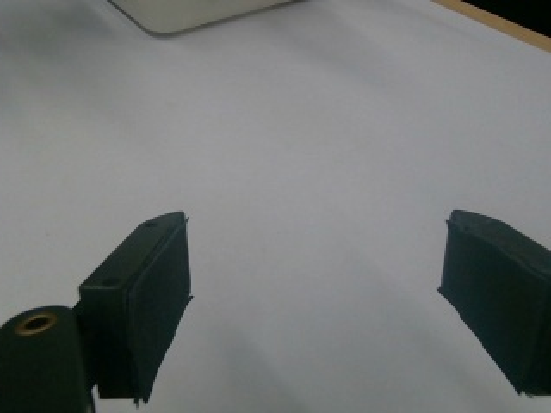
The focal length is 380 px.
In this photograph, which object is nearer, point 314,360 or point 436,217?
point 314,360

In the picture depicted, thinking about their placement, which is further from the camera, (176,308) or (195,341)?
(195,341)

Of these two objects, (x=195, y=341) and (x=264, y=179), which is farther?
(x=264, y=179)

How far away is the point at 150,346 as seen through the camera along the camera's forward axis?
72 mm

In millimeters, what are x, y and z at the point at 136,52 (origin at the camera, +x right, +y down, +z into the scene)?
(-112, -125, 305)

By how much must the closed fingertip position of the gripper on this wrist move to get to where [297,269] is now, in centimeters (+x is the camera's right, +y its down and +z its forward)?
(-0.1, 2.4, 7.2)

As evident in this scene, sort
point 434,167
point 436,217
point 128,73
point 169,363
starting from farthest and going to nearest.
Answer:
point 128,73 > point 434,167 > point 436,217 > point 169,363

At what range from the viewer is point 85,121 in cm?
24.5

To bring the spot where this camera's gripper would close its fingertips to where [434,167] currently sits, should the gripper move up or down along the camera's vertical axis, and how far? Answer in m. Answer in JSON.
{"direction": "up", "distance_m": 0.031}

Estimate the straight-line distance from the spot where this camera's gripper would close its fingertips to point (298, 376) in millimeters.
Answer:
74

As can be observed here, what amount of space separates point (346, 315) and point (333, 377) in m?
0.028

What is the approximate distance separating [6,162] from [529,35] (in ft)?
1.692

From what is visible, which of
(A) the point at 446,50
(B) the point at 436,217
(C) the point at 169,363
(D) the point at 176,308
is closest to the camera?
(D) the point at 176,308

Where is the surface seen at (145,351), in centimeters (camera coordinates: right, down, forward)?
(-2.4, 2.7, 7.0)

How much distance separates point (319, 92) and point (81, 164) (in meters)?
0.173

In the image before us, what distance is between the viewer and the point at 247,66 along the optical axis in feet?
0.995

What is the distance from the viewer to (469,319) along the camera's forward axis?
3.33 inches

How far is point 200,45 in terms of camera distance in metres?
0.319

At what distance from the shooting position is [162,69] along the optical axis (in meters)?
0.291

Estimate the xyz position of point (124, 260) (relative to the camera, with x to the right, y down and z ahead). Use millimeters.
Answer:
(-30, 11, 74)

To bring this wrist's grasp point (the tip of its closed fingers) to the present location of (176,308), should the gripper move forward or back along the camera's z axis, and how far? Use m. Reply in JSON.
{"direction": "back", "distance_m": 0.027}

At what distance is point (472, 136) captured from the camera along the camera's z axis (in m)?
0.263

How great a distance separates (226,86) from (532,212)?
0.222 m

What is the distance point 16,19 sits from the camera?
1.057ft

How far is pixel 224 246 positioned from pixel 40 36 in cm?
25.9

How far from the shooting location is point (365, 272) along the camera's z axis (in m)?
0.185

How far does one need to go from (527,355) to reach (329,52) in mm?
306
